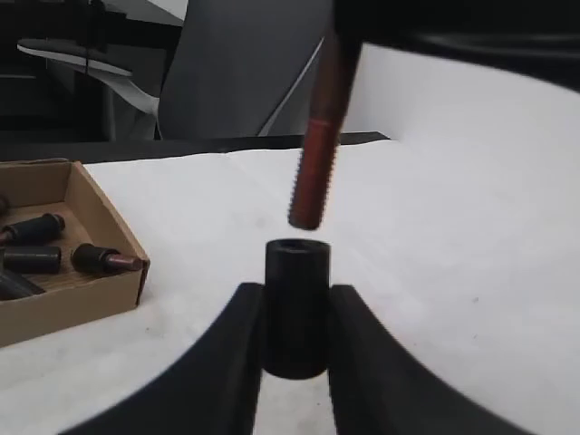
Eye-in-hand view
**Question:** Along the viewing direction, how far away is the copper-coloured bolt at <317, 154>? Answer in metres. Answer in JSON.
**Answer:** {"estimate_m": 0.111}

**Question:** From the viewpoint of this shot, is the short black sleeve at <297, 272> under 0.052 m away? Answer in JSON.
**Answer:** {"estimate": false}

